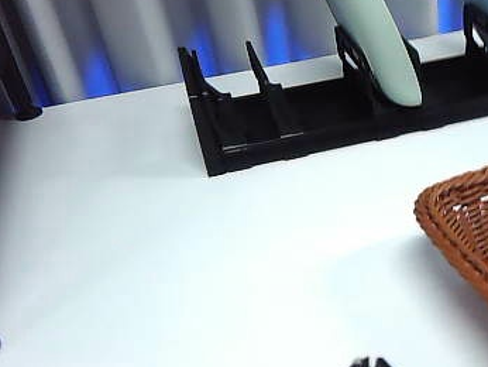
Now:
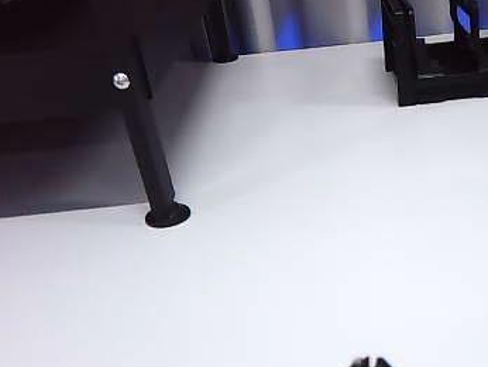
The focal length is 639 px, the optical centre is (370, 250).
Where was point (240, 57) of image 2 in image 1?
[45, 110]
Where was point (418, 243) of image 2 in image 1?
[222, 356]
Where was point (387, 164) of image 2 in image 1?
[195, 256]
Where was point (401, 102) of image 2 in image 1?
[209, 172]
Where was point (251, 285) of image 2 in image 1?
out of view
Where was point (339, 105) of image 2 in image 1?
[149, 176]
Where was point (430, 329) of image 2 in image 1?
out of view
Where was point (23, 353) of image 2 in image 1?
out of view
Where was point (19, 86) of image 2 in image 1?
out of view
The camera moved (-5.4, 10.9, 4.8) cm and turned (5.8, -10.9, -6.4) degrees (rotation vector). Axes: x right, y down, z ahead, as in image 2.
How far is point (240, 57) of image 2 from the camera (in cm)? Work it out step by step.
In image 1: (45, 110)
Lens distortion: small
Without the rotation = (45, 110) rotated by (-5.8, 10.9, 6.4) degrees = (202, 158)
Disparity in y = 158 - 57 = 101 px
Pixels from centre = 158 - 250 = -92 px
Depth = (focal length * move down - pixels from centre * move ahead) / disparity = (639 * 10.9 - (-92) * 4.8) / 101 = (6965.1 - (-441.6)) / 101 = 7406.7 / 101 = 73.3 cm
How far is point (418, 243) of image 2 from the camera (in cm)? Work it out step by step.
In image 1: (222, 356)
Lens distortion: small
Without the rotation = (222, 356) rotated by (-5.8, 10.9, 6.4) degrees = (330, 410)
Disparity in y = 410 - 243 = 167 px
Pixels from centre = 410 - 250 = 160 px
Depth = (focal length * move down - pixels from centre * move ahead) / disparity = (639 * 10.9 - 160 * 4.8) / 167 = (6965.1 - 768) / 167 = 6197.1 / 167 = 37.1 cm
